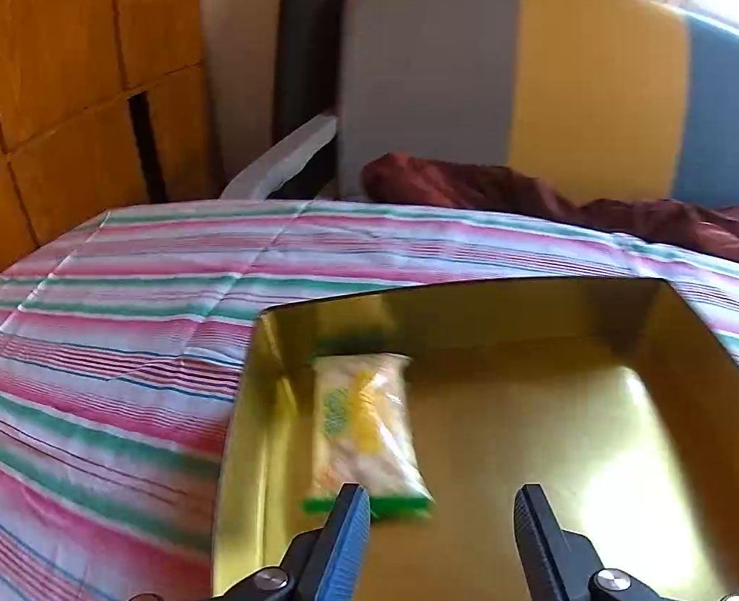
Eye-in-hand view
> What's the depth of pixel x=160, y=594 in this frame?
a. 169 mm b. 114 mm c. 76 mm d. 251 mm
a
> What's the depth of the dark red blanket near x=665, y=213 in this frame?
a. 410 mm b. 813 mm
a
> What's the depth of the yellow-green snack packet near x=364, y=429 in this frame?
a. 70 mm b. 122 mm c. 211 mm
c
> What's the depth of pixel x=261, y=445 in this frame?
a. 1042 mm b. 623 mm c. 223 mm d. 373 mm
c
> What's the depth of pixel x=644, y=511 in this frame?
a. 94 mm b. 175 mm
b
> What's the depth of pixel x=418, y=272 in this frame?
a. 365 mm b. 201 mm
a
